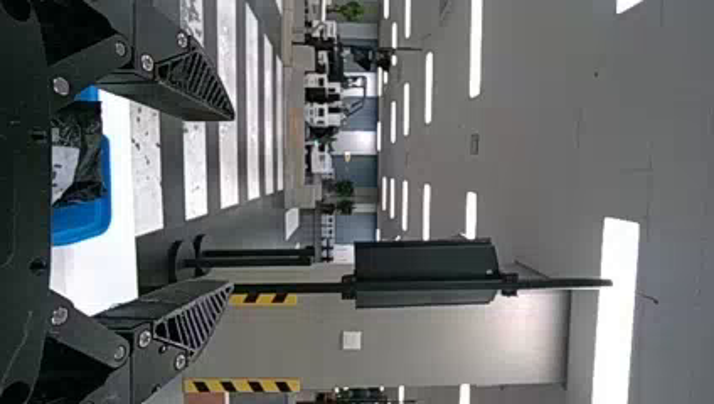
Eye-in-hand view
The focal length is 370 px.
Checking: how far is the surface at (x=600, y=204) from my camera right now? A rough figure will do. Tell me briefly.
The surface at (x=600, y=204) sits about 7 ft away.
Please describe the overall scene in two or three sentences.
The photograph shows a large indoor space, turned on its side, with long bright lights across a grey ceiling and plants and equipment in the distance. Two dark gripper fingers extend from the left edge, near a blue container on a white surface. A dark pole-like fixture stands in front of a grey wall or column marked with yellow and black striped bands.
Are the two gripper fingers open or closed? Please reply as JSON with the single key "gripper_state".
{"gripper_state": "open"}
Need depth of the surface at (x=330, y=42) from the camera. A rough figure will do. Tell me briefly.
26 ft or so.
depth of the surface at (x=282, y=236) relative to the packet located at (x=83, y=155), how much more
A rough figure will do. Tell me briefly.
I'd say 18 ft.
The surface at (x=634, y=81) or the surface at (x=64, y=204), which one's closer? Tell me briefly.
The surface at (x=64, y=204).
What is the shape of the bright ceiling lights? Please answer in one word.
Rectangular
